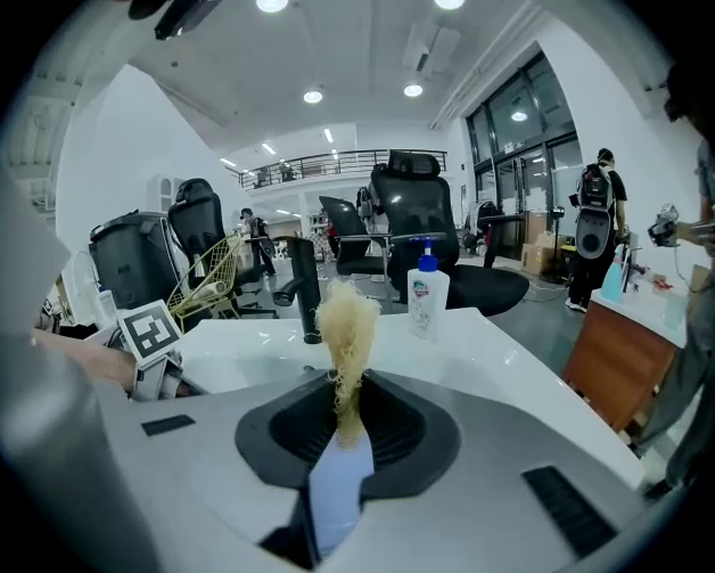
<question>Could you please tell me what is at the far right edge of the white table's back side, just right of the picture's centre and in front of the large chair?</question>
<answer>A white pump bottle with a blue top</answer>
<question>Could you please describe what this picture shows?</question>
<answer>A gripper holds a pale, bristly tuft over a glossy white table in a bright, high-ceilinged room with office chairs and several people in the background.</answer>
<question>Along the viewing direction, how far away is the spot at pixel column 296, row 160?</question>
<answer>Roughly 4.703 metres from the viewpoint.</answer>
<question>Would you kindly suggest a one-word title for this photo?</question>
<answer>Workspace</answer>
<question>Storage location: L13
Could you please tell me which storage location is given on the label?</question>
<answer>L13</answer>
